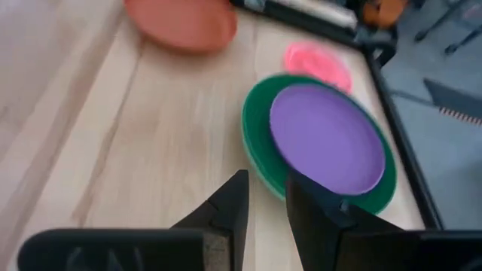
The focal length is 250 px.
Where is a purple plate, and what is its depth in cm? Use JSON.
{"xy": [324, 132], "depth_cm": 39.3}
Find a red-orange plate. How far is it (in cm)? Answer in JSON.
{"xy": [190, 25], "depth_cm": 45.0}
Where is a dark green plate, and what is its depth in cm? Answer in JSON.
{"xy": [268, 162], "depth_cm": 30.7}
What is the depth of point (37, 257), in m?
0.04
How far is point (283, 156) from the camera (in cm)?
31.6
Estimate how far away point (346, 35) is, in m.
0.60
